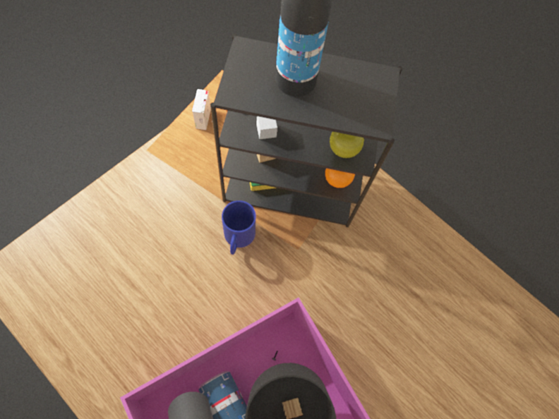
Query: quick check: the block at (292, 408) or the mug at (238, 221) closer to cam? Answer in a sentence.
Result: The block sits closer.
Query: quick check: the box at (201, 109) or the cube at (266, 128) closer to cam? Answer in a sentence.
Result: The cube sits closer.
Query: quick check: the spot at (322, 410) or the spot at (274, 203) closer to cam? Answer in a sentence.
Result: The spot at (322, 410) sits closer.
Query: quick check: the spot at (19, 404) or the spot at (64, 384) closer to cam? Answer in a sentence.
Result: The spot at (64, 384) sits closer.
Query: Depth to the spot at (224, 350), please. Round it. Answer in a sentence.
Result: That's 105 cm.
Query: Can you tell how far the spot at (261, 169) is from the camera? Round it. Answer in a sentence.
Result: That's 108 cm.
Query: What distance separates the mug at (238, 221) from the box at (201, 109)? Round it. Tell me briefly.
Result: approx 31 cm
